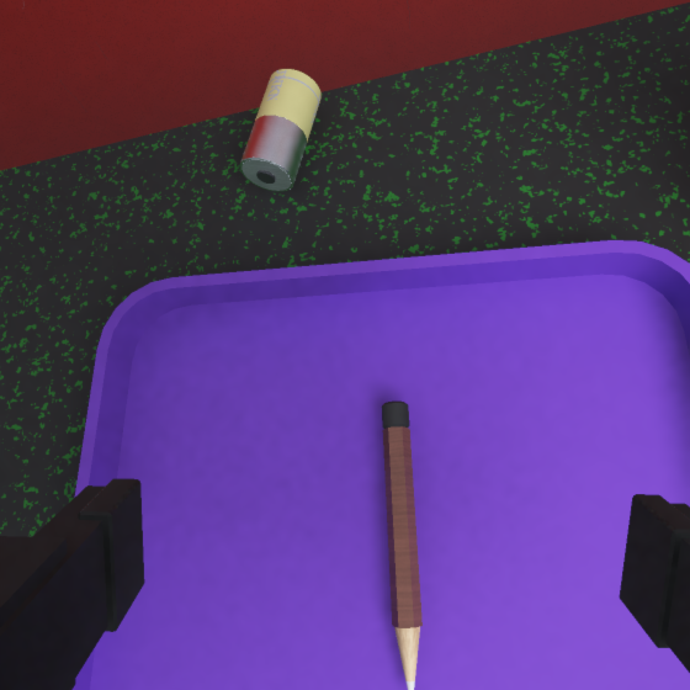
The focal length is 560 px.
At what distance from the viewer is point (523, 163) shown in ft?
0.825

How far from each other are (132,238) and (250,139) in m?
0.078

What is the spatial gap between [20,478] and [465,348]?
0.661 feet

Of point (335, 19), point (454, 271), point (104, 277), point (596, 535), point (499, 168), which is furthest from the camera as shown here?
point (335, 19)

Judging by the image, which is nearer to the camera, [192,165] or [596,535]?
[596,535]

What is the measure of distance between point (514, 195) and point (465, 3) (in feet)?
1.423

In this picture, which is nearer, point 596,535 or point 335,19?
point 596,535

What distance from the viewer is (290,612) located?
206mm

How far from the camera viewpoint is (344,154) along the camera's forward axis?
271 mm

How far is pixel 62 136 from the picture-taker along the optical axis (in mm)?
670

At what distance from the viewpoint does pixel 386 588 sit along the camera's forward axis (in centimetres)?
20.3

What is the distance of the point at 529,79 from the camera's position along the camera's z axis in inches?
10.44

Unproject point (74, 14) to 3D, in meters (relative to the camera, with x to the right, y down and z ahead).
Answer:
(-0.257, -0.314, 0.529)

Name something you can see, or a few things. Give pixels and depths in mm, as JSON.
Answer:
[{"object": "battery", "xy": [281, 131], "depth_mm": 251}, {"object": "pencil", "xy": [402, 535], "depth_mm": 198}, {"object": "tray", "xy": [300, 477], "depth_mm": 221}]

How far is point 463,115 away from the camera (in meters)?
0.265

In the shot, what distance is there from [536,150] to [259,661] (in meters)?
0.239

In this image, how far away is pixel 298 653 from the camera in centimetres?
20.1

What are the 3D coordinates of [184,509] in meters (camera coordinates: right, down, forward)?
(-0.065, 0.066, 0.226)
